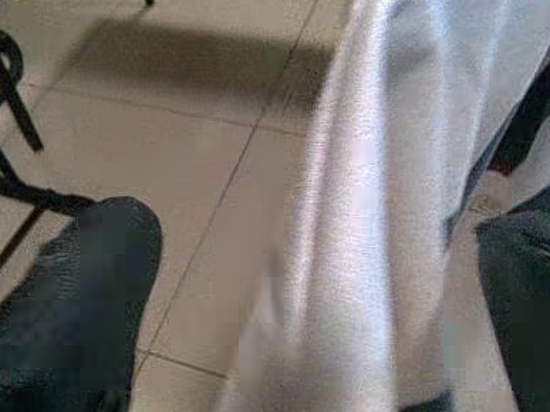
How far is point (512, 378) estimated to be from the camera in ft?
0.297

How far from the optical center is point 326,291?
0.389 ft

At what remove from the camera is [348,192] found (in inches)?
4.72

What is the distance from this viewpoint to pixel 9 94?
1.104m

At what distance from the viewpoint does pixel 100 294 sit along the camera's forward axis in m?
0.073

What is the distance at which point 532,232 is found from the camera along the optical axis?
85 mm

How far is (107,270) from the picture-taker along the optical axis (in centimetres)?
7.7
